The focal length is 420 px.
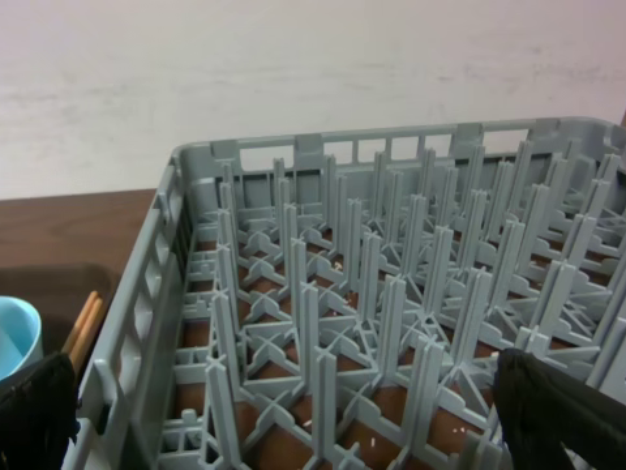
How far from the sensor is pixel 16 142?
0.534m

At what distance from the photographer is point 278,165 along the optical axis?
45.6 centimetres

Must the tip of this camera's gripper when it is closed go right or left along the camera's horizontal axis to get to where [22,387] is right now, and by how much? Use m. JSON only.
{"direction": "left", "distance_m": 0.044}

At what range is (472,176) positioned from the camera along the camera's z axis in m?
0.485

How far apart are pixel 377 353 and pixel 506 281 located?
0.413ft

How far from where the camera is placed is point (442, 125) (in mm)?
473

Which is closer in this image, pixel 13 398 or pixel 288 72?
pixel 13 398

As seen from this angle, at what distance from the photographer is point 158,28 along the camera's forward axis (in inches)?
19.49

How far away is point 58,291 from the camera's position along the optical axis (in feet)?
1.275

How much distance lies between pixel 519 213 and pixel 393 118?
0.678ft

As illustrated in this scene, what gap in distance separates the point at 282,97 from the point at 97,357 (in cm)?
44.2

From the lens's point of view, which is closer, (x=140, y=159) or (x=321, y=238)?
(x=321, y=238)

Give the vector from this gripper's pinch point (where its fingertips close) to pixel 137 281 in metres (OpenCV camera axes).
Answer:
(-0.097, -0.007, 0.152)

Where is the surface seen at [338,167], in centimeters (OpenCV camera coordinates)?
(2.8, -7.7, 48.8)

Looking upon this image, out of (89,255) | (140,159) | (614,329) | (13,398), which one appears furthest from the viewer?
(140,159)

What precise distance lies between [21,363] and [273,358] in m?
0.164

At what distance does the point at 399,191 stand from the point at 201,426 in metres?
0.302

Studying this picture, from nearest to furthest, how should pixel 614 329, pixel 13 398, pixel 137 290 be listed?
1. pixel 13 398
2. pixel 137 290
3. pixel 614 329

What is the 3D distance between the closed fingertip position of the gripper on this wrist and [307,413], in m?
0.193

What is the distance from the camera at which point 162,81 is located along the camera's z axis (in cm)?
52.5

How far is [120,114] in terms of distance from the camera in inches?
21.11

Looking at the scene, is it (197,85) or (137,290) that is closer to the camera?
(137,290)

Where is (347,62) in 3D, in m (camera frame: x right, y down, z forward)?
(0.043, -0.222, 0.546)

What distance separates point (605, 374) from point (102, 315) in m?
0.375

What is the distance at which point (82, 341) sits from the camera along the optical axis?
1.056 ft

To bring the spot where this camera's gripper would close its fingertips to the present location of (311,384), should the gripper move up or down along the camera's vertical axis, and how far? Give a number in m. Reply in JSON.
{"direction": "down", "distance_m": 0.065}

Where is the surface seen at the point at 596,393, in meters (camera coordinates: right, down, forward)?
(0.047, 0.026, 0.075)
